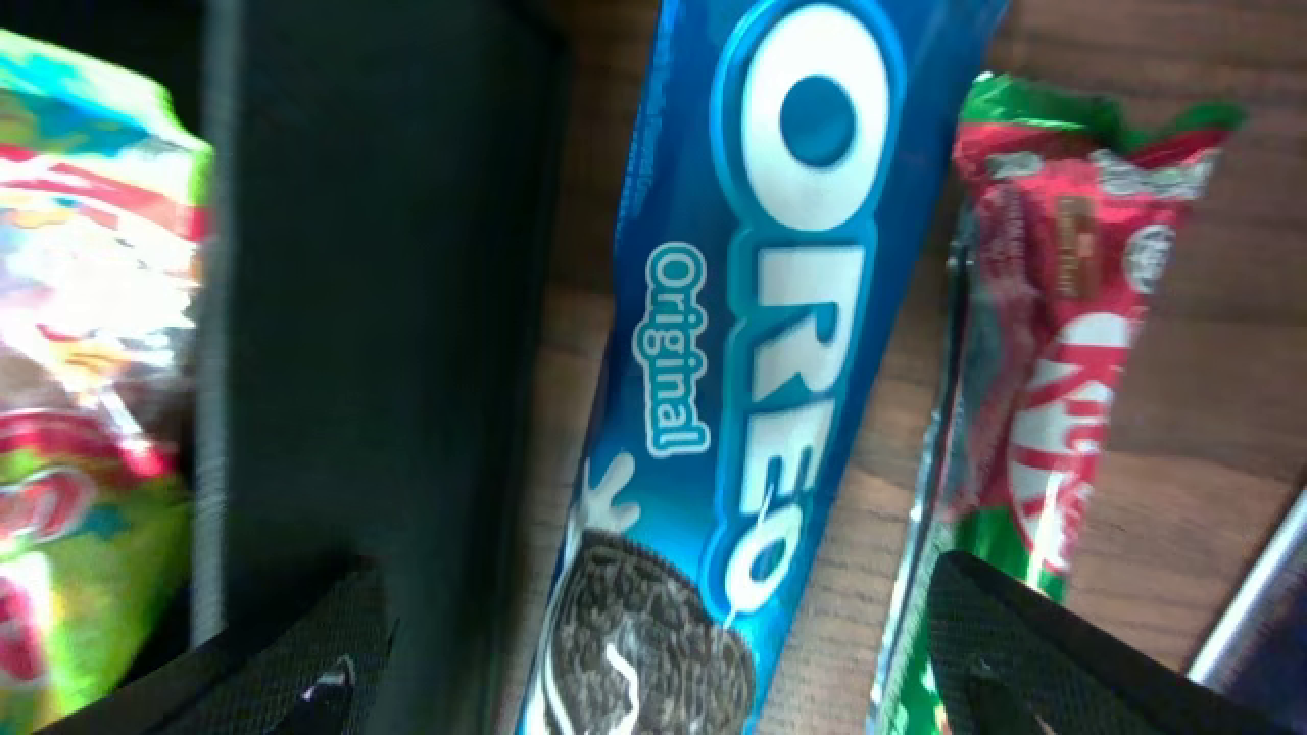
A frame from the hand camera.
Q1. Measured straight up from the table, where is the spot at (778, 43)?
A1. approximately 1.8 inches

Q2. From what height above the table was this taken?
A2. approximately 5.2 inches

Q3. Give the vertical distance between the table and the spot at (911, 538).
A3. approximately 0.0 inches

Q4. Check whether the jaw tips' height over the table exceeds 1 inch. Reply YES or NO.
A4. YES

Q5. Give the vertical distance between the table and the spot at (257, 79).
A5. approximately 3.0 inches

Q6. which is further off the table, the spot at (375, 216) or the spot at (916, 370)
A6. the spot at (375, 216)

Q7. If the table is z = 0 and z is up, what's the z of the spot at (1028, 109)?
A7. approximately 1.0 inches

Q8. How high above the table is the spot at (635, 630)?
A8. approximately 1.9 inches

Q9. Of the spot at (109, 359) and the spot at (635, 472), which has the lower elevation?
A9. the spot at (109, 359)

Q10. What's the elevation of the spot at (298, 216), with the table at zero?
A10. approximately 2.7 inches

